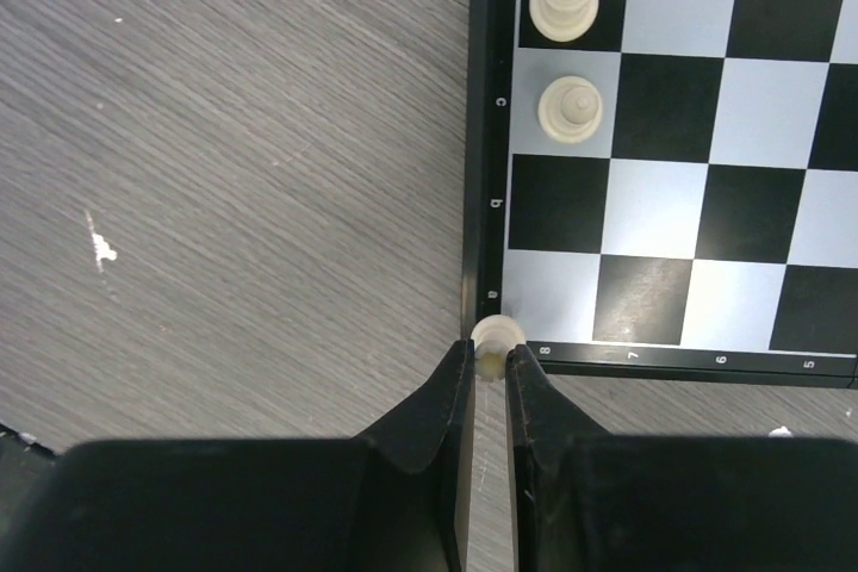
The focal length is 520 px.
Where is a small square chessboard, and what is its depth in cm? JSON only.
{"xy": [759, 241], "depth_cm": 17.1}
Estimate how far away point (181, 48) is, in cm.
17.5
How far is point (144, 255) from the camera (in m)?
0.198
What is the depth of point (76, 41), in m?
0.176
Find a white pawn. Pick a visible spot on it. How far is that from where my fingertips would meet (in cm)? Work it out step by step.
Where the fingertips would meet: pixel (488, 355), depth ≈ 14.9 cm
White pawn: pixel (570, 110), depth ≈ 15.6 cm
Forward = object depth − fingertip depth = 15.6 − 14.9 = 0.7 cm
Right of the fingertips ≈ 2.5 cm
Down from the fingertips ≈ -7.3 cm
Total distance = √(forward² + right² + down²) = √(0.7² + 2.5² + (-7.3)²) = 7.7 cm
